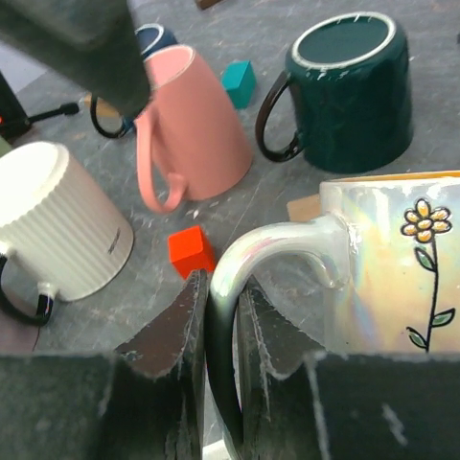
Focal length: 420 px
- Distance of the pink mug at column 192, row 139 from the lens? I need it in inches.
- The camera is 12.4 in from the pink mug at column 192, row 139.
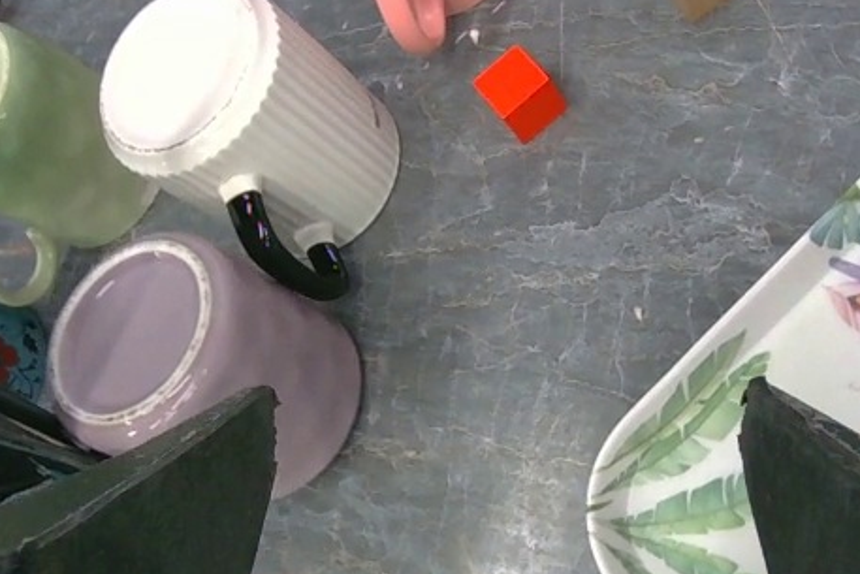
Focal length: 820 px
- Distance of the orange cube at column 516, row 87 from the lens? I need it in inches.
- The camera is 13.2 in from the orange cube at column 516, row 87.
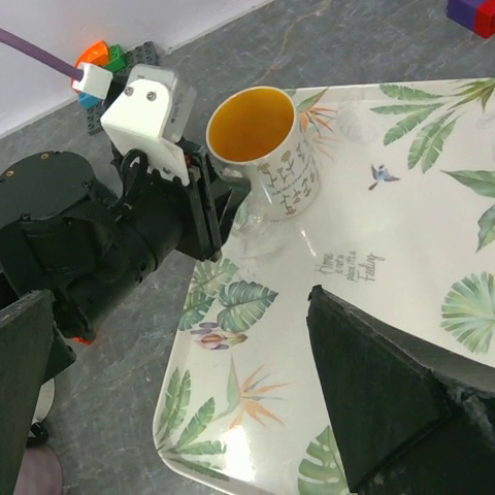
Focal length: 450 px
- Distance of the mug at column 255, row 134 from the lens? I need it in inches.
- The camera is 17.7 in from the mug at column 255, row 134.
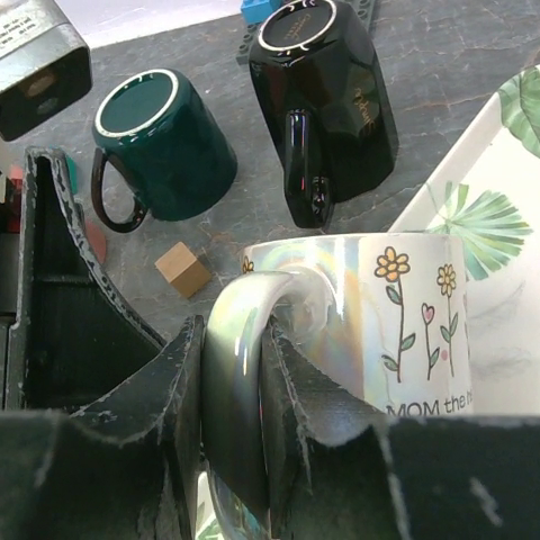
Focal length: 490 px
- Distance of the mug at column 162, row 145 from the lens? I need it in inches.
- The camera is 13.2 in from the mug at column 162, row 145.
